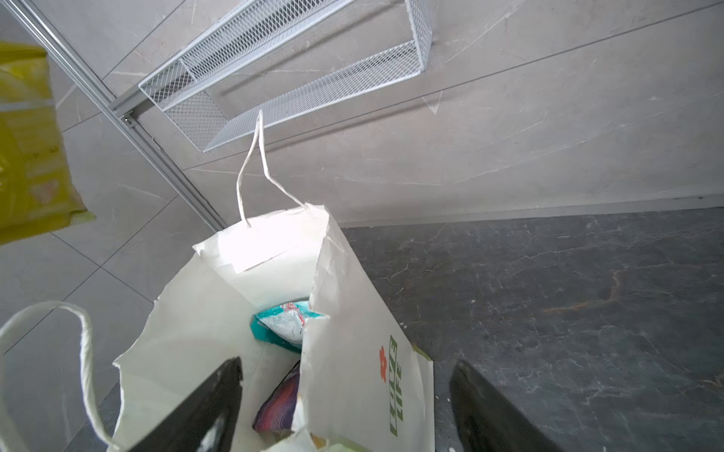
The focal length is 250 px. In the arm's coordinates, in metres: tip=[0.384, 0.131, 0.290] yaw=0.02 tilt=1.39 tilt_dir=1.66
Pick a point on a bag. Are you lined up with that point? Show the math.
Bag: pixel (283, 256)
Spot straight below the gripper: below the image
Error right in the image ~ -0.102 m
Error up in the image ~ 0.163 m
Image right, in the arm's axes = (cos(yaw), sin(yaw)) = (cos(0.02), sin(0.02)) = (1.000, 0.020)
Image up, in the arm's axes = (-sin(yaw), cos(yaw)) = (-0.020, 1.000)
Move = error right * image right + error up * image up = -0.102 * (1.000, 0.020) + 0.163 * (-0.020, 1.000) = (-0.105, 0.161) m
Goal = tip + move = (0.384, 0.131) + (-0.105, 0.161) = (0.279, 0.292) m
Length of the move = sqrt((-0.105)**2 + 0.161**2) = 0.192 m
Lined up (within 0.02 m)? 0.192 >= 0.02, so no
